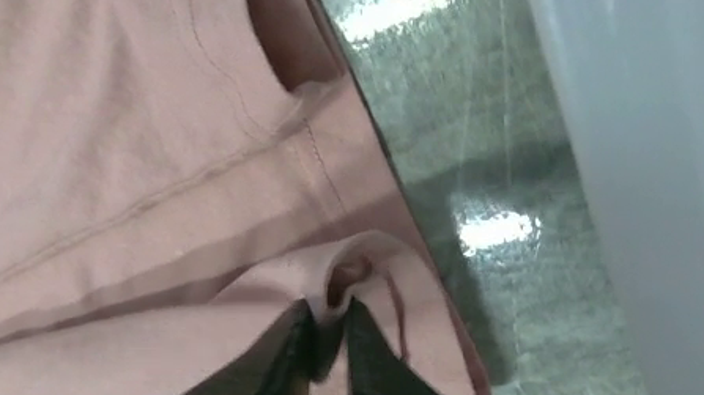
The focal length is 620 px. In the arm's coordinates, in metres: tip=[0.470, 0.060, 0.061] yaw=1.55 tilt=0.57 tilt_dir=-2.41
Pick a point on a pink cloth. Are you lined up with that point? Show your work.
Pink cloth: pixel (76, 139)
Where the gripper would land: (334, 308)
Gap right in the image ≈ -0.118 m
Gap up in the image ≈ 0.018 m
Image right, in the arm's axes = (cos(yaw), sin(yaw)) = (cos(1.55), sin(1.55)) = (0.021, 1.000)
Image up, in the arm's axes = (-sin(yaw), cos(yaw)) = (-1.000, 0.021)
Move = gap right · image right + gap up · image up = -0.118 · (0.021, 1.000) + 0.018 · (-1.000, 0.021) = (-0.020, -0.118) m
Goal = tip + move = (0.470, 0.060) + (-0.020, -0.118) = (0.450, -0.058) m
Distance to move = √((-0.020)² + (-0.118)²) = 0.120 m
Lined up (within 0.02 m)? 0.120 ≥ 0.02, so no
